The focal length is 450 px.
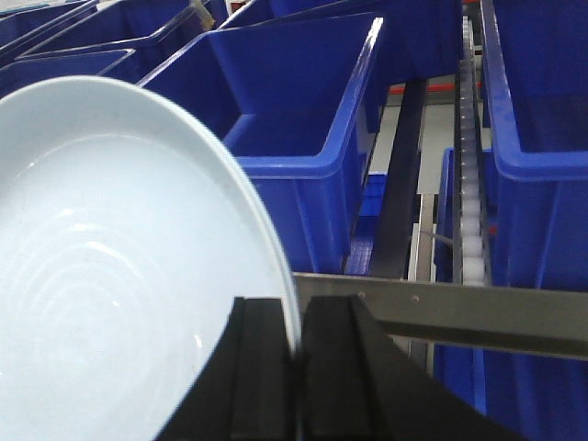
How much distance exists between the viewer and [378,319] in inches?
19.22

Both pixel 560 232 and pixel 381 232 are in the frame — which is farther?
pixel 381 232

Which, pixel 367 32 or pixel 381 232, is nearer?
pixel 381 232

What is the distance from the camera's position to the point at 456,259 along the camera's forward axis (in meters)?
0.536

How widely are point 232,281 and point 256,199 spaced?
0.109ft

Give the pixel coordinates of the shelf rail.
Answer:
(459, 313)

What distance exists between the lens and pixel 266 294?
13.6 cm

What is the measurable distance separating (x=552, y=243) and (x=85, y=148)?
40.5 cm

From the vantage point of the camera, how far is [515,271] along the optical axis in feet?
1.482

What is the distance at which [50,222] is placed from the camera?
17.0 centimetres

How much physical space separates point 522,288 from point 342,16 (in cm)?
54.9

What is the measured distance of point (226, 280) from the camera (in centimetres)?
14.3

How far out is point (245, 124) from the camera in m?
0.930

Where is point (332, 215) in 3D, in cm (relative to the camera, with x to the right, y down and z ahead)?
(4.3, 1.1, 49.7)

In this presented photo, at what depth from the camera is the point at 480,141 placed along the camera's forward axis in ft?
2.318

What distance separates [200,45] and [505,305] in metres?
0.697

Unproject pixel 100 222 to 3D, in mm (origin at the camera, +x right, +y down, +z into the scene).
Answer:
(-69, 6, 164)

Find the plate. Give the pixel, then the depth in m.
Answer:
[111,277], 0.161 m

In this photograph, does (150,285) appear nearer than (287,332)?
No
